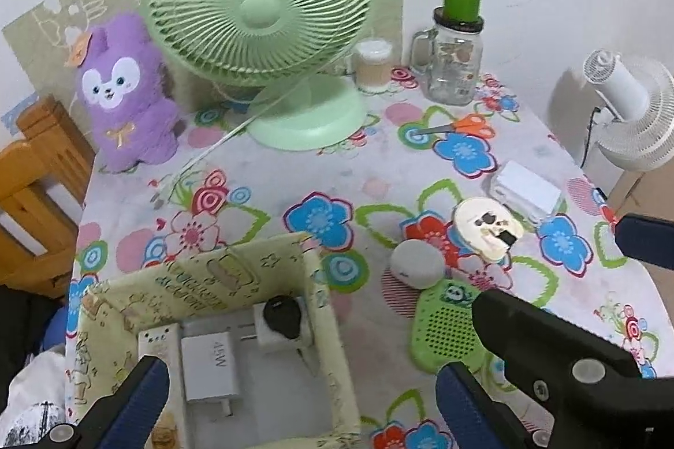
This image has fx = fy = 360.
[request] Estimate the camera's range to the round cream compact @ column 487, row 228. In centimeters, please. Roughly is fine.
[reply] approximately 34cm
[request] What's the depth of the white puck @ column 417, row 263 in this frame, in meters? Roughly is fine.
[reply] approximately 0.32m
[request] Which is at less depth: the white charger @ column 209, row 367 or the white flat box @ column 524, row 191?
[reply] the white charger
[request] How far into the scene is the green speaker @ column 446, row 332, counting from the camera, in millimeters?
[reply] approximately 292mm
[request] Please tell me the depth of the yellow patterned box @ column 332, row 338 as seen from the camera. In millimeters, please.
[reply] approximately 219mm
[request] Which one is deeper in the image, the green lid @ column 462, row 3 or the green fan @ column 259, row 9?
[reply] the green lid
